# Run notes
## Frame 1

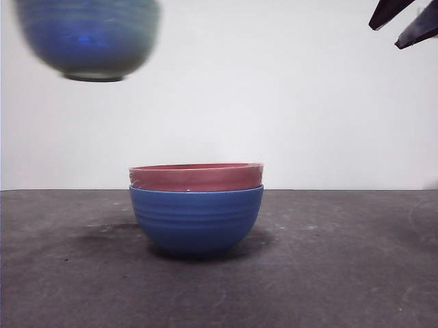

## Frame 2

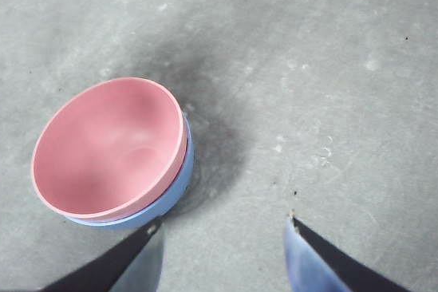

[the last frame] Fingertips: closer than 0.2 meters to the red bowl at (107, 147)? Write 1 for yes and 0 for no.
0
